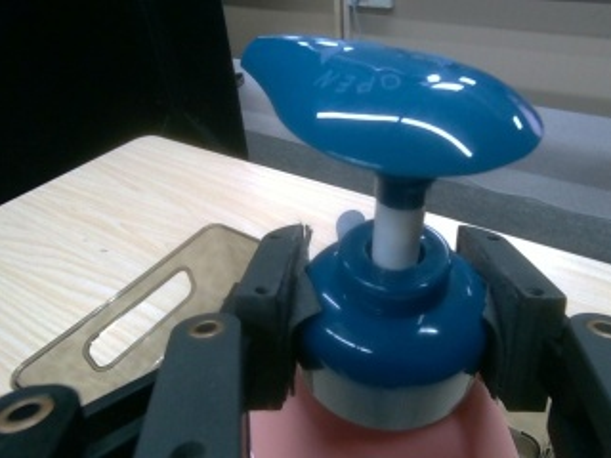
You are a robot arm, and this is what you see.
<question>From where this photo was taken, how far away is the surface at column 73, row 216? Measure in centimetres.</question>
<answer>49.0 cm</answer>
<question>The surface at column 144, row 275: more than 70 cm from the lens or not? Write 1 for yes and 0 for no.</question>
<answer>0</answer>
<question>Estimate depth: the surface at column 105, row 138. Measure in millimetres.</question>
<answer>1218 mm</answer>
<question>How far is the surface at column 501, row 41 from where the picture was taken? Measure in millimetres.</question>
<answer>1355 mm</answer>
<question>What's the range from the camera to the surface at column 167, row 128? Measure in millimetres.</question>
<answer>1478 mm</answer>
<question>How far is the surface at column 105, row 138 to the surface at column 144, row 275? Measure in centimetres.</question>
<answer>107.4 cm</answer>
